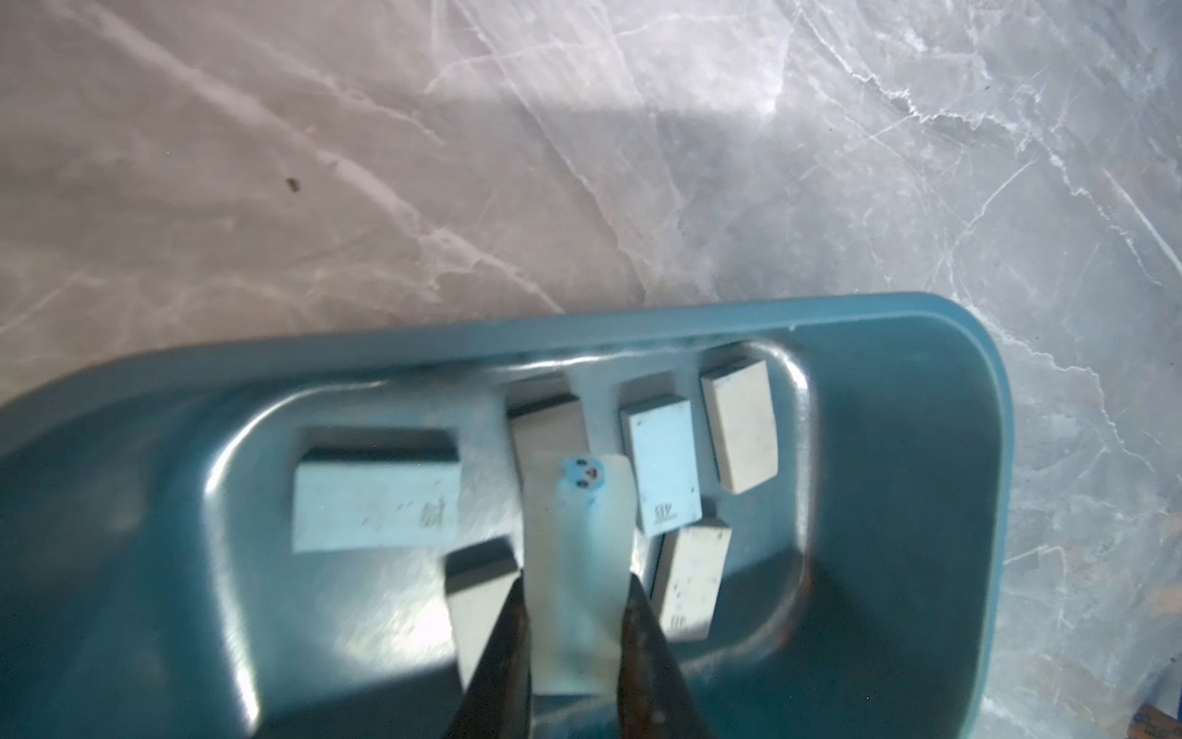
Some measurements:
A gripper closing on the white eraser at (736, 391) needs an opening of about 3 cm.
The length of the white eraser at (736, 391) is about 5 cm.
